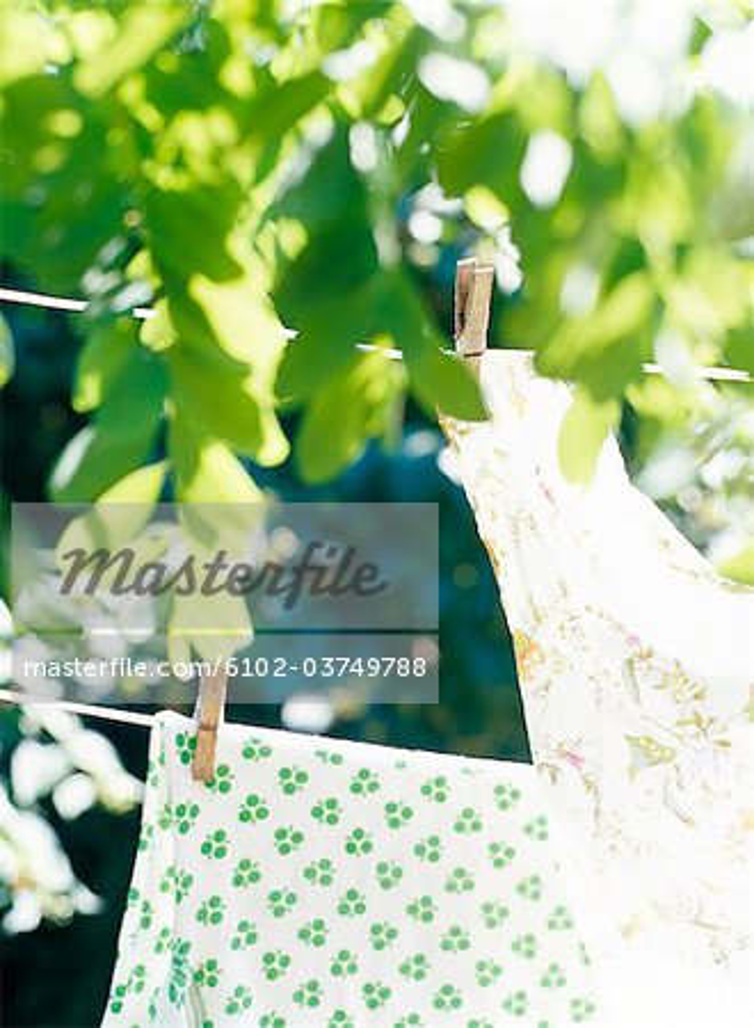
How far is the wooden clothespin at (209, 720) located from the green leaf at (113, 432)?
~63.3 cm

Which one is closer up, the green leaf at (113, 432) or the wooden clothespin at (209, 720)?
The green leaf

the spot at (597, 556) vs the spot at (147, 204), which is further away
The spot at (597, 556)

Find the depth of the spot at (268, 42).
~100.1 cm

